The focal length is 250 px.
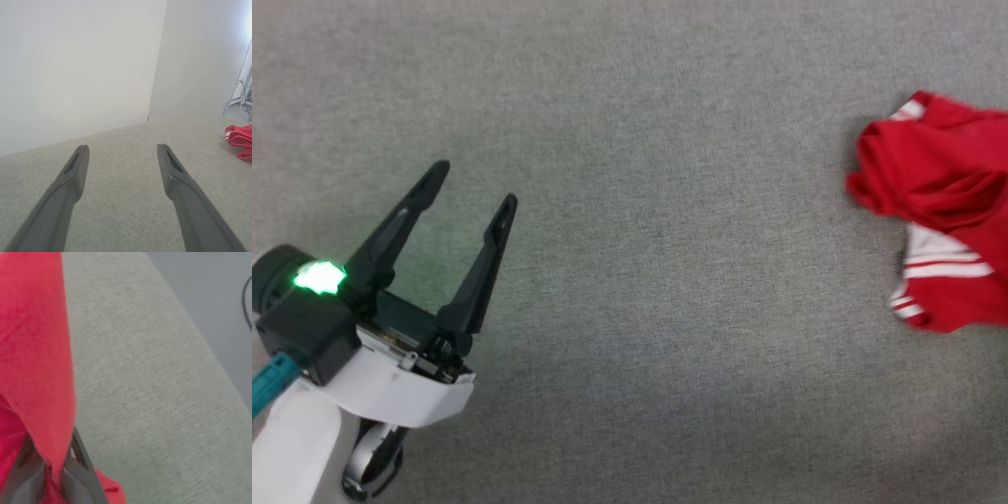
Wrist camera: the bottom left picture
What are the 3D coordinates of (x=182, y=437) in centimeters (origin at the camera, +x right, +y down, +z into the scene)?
(3.8, 4.2, 19.3)

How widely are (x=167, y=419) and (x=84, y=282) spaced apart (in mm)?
133

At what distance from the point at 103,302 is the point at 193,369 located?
3.56 inches

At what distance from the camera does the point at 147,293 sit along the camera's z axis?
0.234 meters

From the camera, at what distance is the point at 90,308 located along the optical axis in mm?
211

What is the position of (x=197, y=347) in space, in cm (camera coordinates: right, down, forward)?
(5.5, -2.4, 22.6)

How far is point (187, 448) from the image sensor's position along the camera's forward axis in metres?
0.190

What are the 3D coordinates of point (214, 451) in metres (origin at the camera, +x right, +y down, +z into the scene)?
(0.058, 0.050, 0.194)

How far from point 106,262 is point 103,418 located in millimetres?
148

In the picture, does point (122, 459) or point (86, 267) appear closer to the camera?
point (122, 459)

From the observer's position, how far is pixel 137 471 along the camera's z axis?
0.173 meters

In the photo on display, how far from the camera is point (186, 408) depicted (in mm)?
202

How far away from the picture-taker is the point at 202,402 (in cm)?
20.7

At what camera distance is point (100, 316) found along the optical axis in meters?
0.211

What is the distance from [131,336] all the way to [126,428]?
75 mm

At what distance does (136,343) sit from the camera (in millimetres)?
210

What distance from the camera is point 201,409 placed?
0.671ft

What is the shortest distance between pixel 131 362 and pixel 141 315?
0.047 meters
